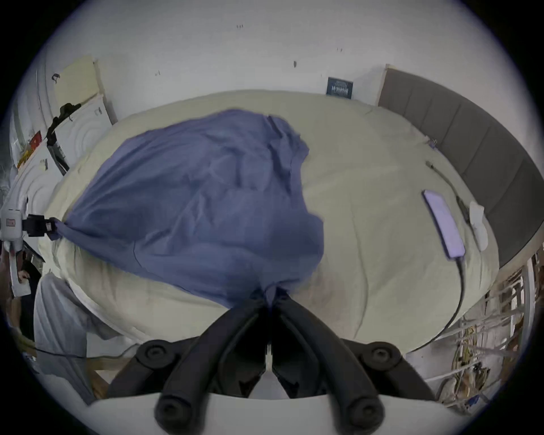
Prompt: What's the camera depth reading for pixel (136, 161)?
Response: 28.9 centimeters

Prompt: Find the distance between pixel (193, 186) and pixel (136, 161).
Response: 23.1 centimeters

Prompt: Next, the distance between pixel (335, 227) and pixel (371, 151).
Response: 25.7 centimeters

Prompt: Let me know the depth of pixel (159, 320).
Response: 13.4 centimeters

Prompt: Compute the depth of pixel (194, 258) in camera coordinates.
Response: 16.7 centimeters

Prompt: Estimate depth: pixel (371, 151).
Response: 32.0 centimeters

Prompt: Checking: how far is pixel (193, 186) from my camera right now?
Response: 23.5 centimeters

